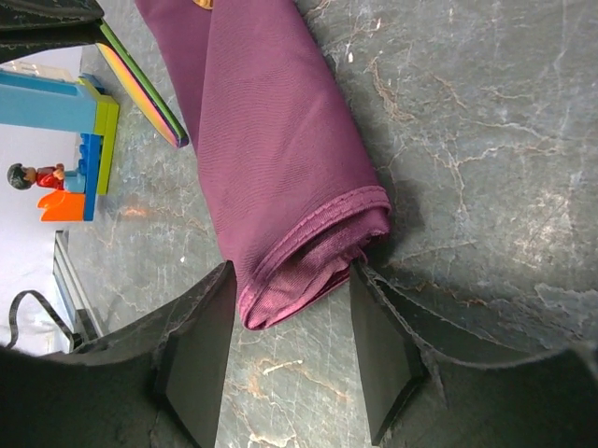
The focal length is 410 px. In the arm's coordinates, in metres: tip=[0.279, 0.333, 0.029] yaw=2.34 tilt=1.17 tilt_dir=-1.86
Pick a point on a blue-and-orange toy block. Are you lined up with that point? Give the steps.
Blue-and-orange toy block: at (66, 205)
Spot straight below the gripper: (292, 270)
Gap right in the picture ≈ -0.344 m
Gap up in the picture ≈ 0.048 m
Picture right, in the arm's axes = (cos(yaw), sin(yaw)) = (cos(2.34), sin(2.34)) = (-0.696, 0.718)
Picture up, in the arm's axes = (-sin(yaw), cos(yaw)) = (-0.718, -0.696)
Move = gap right × picture right + gap up × picture up = -0.344 × (-0.696, 0.718) + 0.048 × (-0.718, -0.696) = (0.205, -0.280) m
Goal = tip + move = (0.279, 0.333) + (0.205, -0.280) = (0.484, 0.053) m
Distance to move = √(0.205² + (-0.280)²) = 0.347 m
Lined up (within 0.02 m)? 0.347 ≥ 0.02, so no
